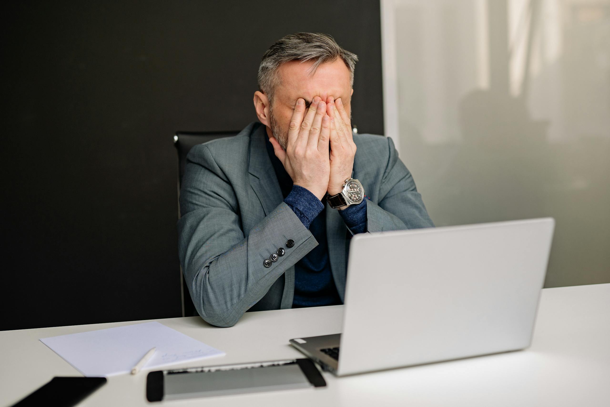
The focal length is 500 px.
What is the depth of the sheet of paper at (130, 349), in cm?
88.1
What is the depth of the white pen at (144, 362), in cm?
78.1
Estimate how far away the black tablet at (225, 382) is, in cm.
70.3
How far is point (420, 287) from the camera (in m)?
0.698
